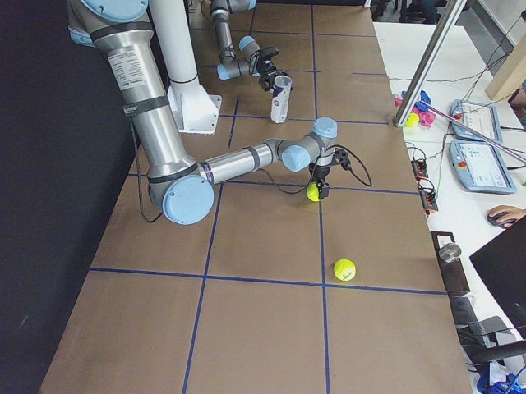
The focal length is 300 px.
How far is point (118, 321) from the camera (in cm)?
94.6
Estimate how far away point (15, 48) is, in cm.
73.7
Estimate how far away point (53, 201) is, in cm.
96.0
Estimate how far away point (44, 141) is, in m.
0.884
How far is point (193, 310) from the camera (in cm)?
96.2
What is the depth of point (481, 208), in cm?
130.3
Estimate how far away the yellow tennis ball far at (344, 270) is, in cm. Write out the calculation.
Endpoints: (334, 270), (355, 270)
Real size: about 6.7 cm
Size in pixels = 355 - 334 = 21 px
Depth = focal length * real size / size in pixels = 300 * 6.7 / 21 = 95.7 cm
